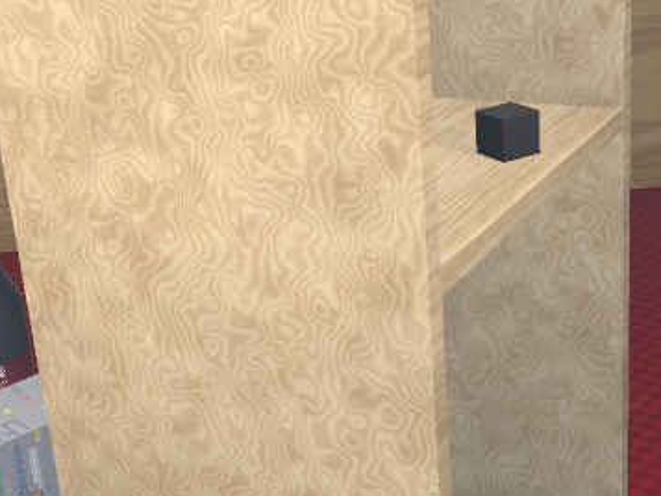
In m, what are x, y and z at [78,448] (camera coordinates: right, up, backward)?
(-0.137, -0.109, -0.733)

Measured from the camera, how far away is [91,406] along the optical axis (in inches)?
28.21

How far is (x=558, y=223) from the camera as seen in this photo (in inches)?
33.82

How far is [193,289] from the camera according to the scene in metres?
0.653

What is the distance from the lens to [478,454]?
3.122 ft

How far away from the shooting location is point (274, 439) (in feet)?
2.172

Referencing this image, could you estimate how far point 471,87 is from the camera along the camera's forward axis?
85.5cm

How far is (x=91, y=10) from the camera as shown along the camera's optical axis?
2.044 feet

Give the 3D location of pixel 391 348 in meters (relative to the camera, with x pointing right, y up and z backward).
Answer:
(0.027, -0.045, -0.609)

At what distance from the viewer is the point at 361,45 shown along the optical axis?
56.2 cm

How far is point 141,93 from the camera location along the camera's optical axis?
62.6 centimetres
